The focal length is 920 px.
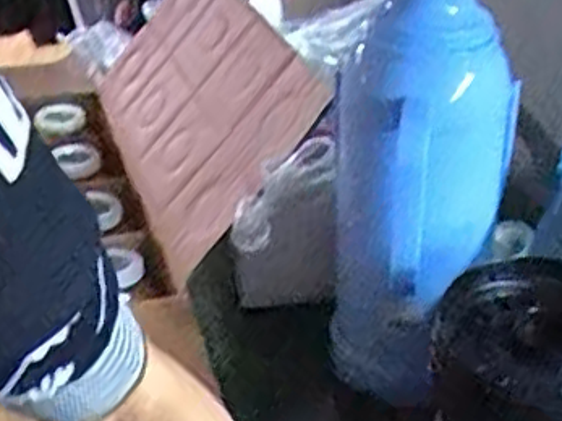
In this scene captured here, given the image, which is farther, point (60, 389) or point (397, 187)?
point (397, 187)

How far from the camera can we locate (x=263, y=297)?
2.841 ft

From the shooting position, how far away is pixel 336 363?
2.663 feet

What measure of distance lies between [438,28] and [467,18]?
2.4 centimetres

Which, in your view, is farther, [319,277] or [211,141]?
[211,141]

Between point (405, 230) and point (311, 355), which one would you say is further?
point (311, 355)

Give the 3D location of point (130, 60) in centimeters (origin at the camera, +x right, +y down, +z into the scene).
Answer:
(-17.9, -17.8, 109.6)

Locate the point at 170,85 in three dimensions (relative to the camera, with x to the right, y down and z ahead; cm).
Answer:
(-12.0, -13.7, 100.2)

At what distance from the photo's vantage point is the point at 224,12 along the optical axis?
3.217 feet

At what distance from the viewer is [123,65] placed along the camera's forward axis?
109.8 cm

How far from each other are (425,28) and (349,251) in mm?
190

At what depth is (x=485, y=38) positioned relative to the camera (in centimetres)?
63.6

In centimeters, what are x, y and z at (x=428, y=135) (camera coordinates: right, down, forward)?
(10.3, -5.3, 64.0)

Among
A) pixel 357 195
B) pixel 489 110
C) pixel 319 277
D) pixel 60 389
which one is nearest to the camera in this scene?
pixel 60 389

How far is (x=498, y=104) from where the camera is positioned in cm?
64.8

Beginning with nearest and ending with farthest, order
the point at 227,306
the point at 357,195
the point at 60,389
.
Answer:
1. the point at 60,389
2. the point at 357,195
3. the point at 227,306

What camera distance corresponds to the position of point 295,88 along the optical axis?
81.9cm

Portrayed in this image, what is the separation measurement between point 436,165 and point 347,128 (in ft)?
0.312

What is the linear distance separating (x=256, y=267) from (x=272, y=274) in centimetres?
2.5

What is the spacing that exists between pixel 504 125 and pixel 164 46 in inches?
19.65

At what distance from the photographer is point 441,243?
66.3cm

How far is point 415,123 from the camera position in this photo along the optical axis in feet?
2.110

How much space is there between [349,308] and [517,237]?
0.275 meters
